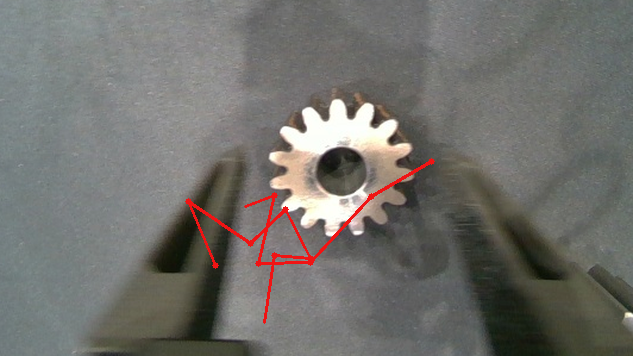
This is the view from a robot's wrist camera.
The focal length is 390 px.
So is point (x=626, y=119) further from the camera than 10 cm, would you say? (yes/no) Yes.
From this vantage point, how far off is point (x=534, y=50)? Approximately 12.5 cm.
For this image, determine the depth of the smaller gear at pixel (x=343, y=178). Depth: 12.4 cm.
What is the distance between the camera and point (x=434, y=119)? It's roughly 13.3 cm from the lens.
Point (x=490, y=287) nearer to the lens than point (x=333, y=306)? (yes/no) Yes.
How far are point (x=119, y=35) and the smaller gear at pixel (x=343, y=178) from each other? Just about 8.8 cm.
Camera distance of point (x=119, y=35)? About 12.6 cm from the camera.
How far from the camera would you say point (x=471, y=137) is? The camera is 13.5 cm from point (x=471, y=137).
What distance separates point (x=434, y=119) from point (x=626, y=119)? It comes to 6.5 cm.
